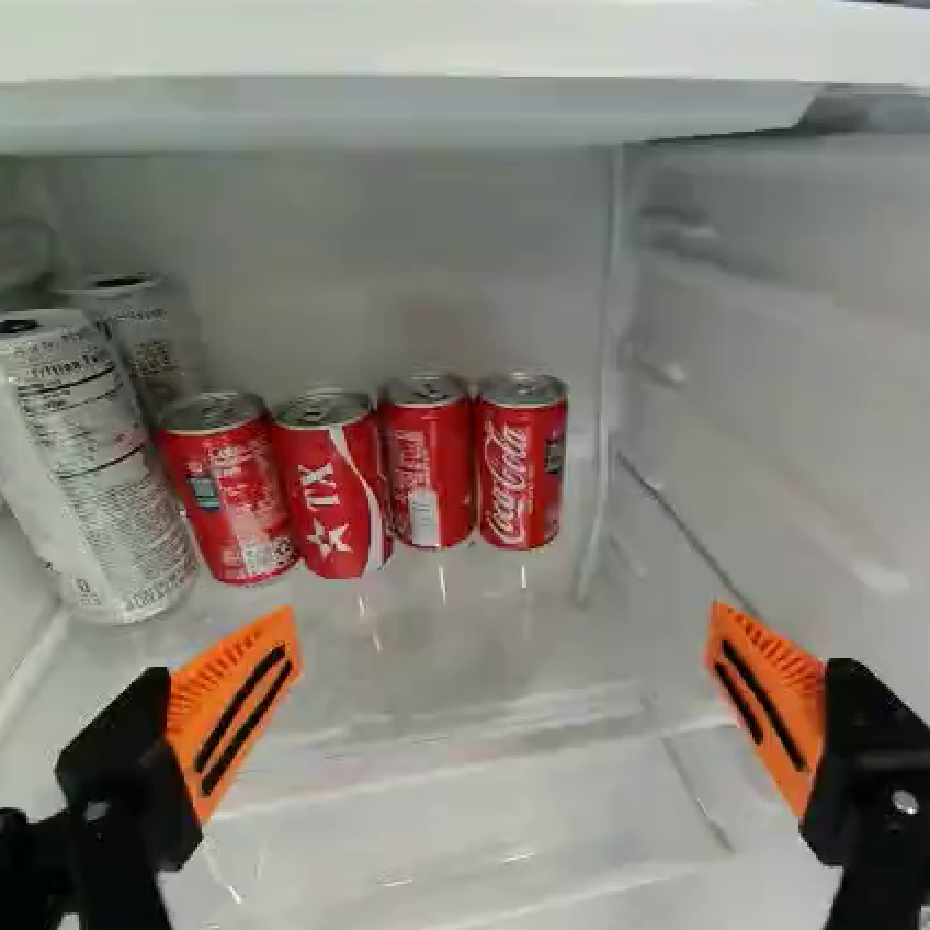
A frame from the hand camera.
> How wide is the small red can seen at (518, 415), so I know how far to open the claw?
Probably around 2.0 in.
